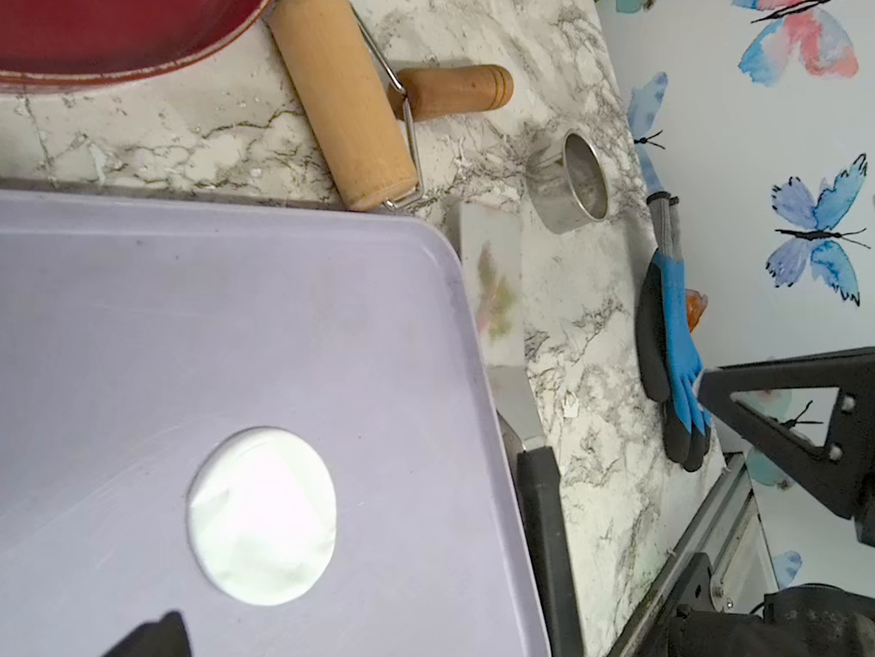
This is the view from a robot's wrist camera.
> To close the sideways distance to the wooden roller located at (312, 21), should the arm shift right or left as seen by the wrist camera?
left
> Turning the image 90 degrees counterclockwise, in which half would the dough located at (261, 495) land, bottom or top?
bottom
> If the wooden roller were removed, would the number of items to the left of the gripper, from the camera's view, go down?
yes
